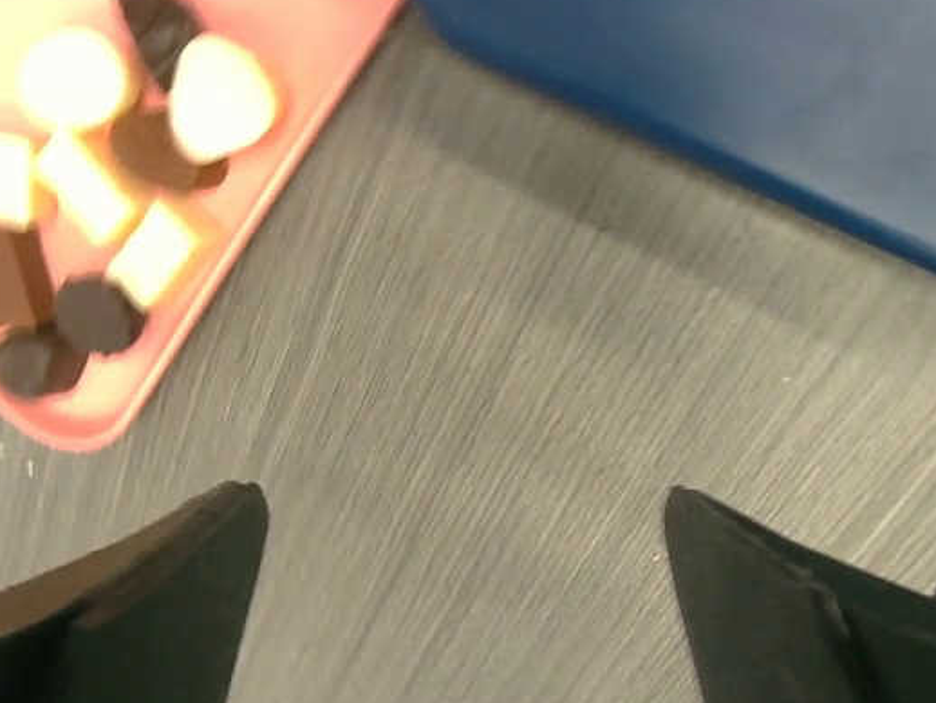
Along where the gripper points, the separation between its tips and the pink tray seen at <315, 26> is 14.0cm.
In this image, the chocolate seen at <161, 22> sits on the gripper's left.
From the viewpoint of this photo, the chocolate seen at <161, 22> is 20.0cm away.
To reach the pink tray seen at <315, 26>, the hand has to go left.
